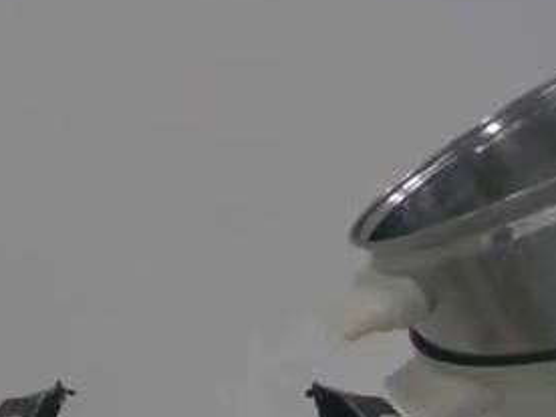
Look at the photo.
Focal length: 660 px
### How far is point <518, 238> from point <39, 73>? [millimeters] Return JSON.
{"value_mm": 419}

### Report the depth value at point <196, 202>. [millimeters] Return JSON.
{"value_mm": 586}

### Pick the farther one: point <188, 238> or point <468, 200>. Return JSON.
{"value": "point <188, 238>"}

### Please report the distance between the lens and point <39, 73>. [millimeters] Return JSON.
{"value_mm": 551}

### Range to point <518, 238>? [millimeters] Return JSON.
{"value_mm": 289}

